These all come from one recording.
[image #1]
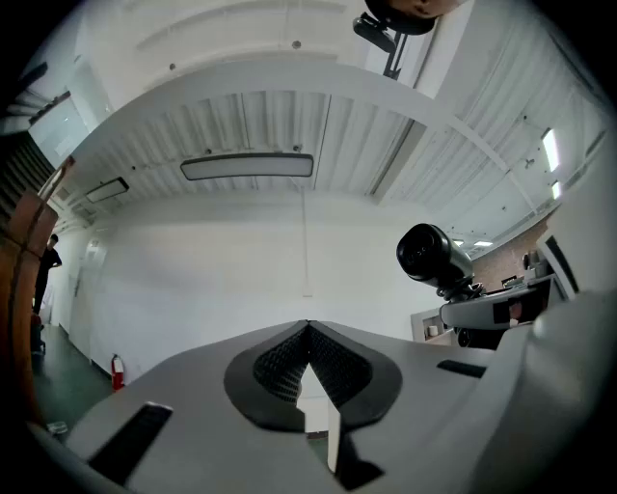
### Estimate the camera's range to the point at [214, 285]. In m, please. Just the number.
1.15

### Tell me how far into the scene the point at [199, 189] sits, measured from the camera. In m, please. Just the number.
1.58

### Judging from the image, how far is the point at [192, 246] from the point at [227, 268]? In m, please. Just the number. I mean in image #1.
0.52

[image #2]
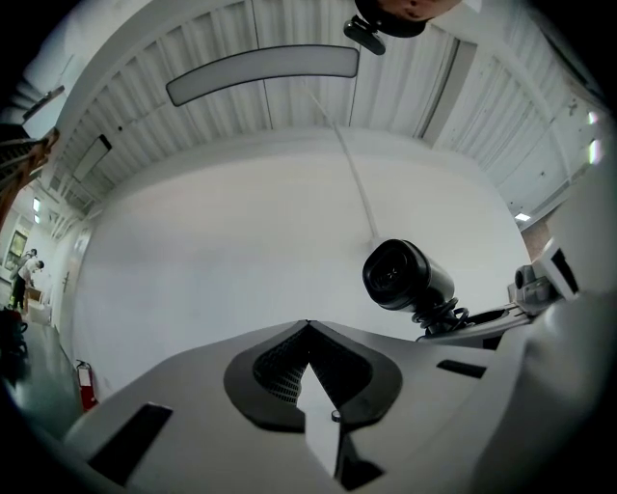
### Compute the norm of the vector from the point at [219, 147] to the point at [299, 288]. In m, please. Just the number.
1.34

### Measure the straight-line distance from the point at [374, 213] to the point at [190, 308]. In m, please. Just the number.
0.94

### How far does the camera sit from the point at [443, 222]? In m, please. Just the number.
0.65

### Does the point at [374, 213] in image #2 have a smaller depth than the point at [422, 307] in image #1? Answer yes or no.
yes

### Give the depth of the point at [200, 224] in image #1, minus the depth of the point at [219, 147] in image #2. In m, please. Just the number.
0.41

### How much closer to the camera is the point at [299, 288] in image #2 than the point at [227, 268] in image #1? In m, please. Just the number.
0.71

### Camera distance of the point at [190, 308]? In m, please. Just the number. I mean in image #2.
0.49

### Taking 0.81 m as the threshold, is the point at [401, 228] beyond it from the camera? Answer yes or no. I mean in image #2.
no

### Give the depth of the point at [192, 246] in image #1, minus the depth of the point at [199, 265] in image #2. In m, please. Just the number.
0.72

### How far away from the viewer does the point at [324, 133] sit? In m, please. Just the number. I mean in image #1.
1.14

